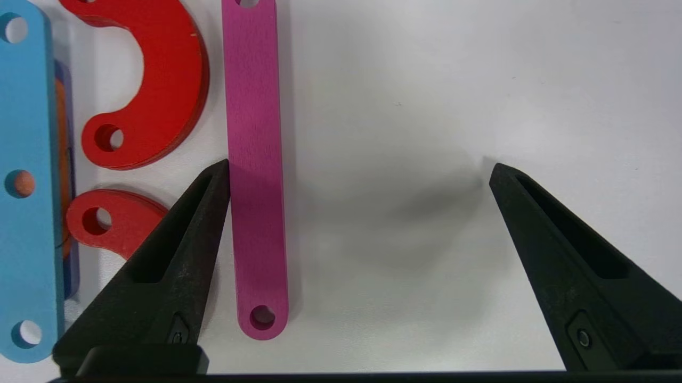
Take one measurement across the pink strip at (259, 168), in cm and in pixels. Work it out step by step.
True size ≈ 1.7 cm
Opposite edges: (230, 170), (282, 168)
Size in the image = √((282 - 230)² + (170 - 168)²) = 52 px
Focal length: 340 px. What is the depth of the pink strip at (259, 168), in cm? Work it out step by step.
Distance = focal length · true size / size in the image = 340 · 1.7 / 52 = 11.1 cm
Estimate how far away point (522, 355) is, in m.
0.129
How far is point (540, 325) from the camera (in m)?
0.128
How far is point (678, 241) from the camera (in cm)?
12.9
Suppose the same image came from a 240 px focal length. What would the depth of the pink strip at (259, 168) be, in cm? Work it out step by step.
Distance = focal length · true size / size in the image = 240 · 1.7 / 52 = 7.8 cm
